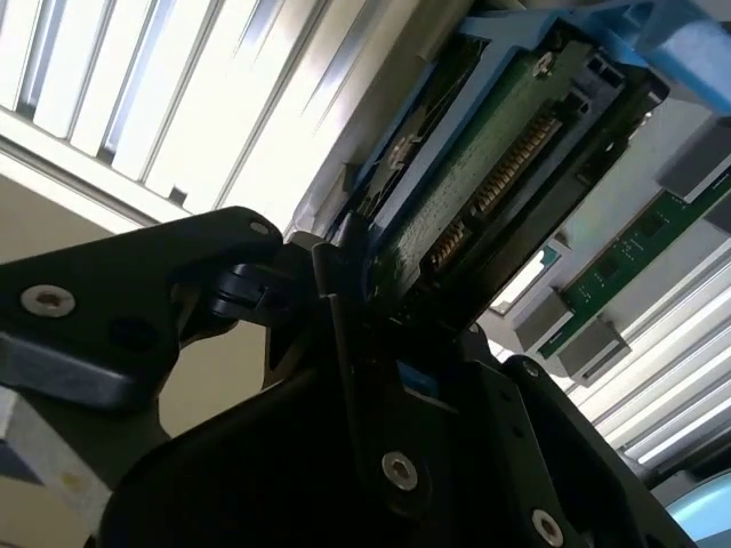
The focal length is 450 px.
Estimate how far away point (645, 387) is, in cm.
30.7
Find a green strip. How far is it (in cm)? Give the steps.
Position in the image: (668, 216)
Edges: (615, 240), (643, 269)
Apparent size = sqrt((643 - 615)**2 + (269 - 240)**2) = 40 px
True size ~ 2.0 cm
Distance from the camera = focal length * true size / apparent size = 450 * 2.0 / 40 = 22.5 cm
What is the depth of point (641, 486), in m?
0.089
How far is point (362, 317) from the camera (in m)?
0.101
